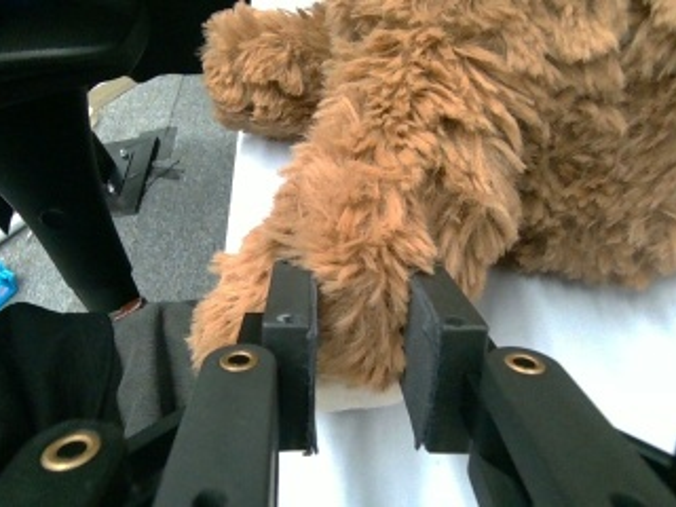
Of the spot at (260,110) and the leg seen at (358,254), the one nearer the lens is the leg seen at (358,254).
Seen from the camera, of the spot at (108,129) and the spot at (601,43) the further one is the spot at (108,129).
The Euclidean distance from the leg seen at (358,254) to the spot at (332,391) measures 30 mm.
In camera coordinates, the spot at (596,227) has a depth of 125 mm.
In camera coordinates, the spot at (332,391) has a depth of 96 mm.
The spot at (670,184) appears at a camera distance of 115 mm.
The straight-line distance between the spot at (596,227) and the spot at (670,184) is 18 mm.
